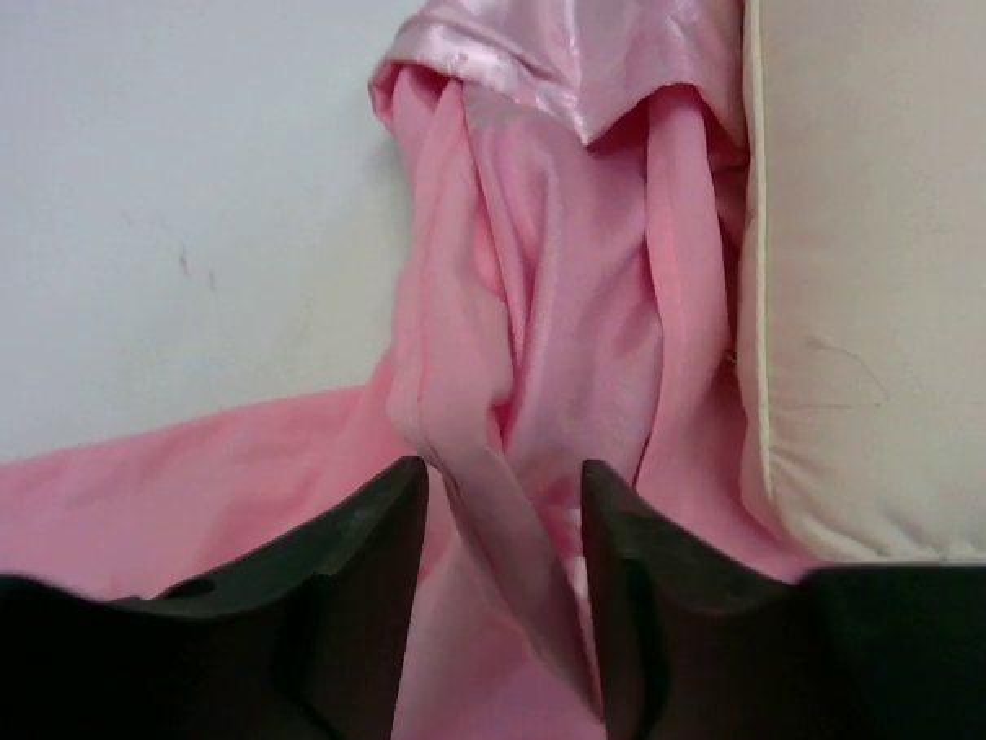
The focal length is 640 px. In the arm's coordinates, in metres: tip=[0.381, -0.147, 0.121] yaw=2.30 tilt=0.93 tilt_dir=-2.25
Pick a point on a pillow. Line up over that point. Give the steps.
Pillow: at (892, 276)
Where the gripper would land: (501, 459)
Gap right in the image ≈ 0.104 m
Gap up in the image ≈ 0.049 m
Image right, in the arm's axes = (cos(yaw), sin(yaw)) = (cos(2.30), sin(2.30)) = (-0.666, 0.746)
Image up, in the arm's axes = (-sin(yaw), cos(yaw)) = (-0.746, -0.666)
Move = gap right × image right + gap up × image up = 0.104 × (-0.666, 0.746) + 0.049 × (-0.746, -0.666) = (-0.106, 0.045) m
Target = tip + move = (0.381, -0.147) + (-0.106, 0.045) = (0.275, -0.102) m
Length of the move = √((-0.106)² + 0.045²) = 0.115 m
Lined up before moving (within 0.02 m)? 0.115 ≥ 0.02, so no
